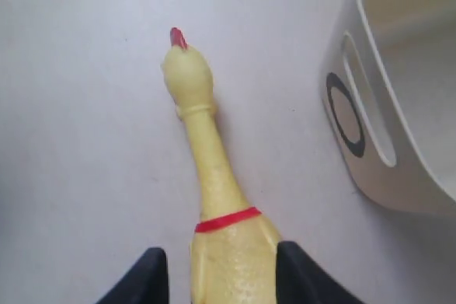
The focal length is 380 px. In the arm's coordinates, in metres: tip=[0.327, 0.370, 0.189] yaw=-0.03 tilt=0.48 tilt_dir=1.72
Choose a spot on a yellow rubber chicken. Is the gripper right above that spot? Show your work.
Yellow rubber chicken: pixel (235, 239)
Where the gripper would land: (235, 245)
Error right in the picture ≈ 0.001 m
Error up in the picture ≈ 0.004 m
Picture right, in the arm's axes = (cos(yaw), sin(yaw)) = (cos(-0.03), sin(-0.03)) = (1.000, -0.030)
Picture up, in the arm's axes = (-sin(yaw), cos(yaw)) = (0.030, 1.000)
Move = error right · picture right + error up · picture up = 0.001 · (1.000, -0.030) + 0.004 · (0.030, 1.000) = (0.001, 0.004) m
Target = tip + move = (0.327, 0.370) + (0.001, 0.004) = (0.328, 0.374) m
Length of the move = √(0.001² + 0.004²) = 0.004 m
Lined up (within 0.02 m)? 0.004 < 0.02, so yes
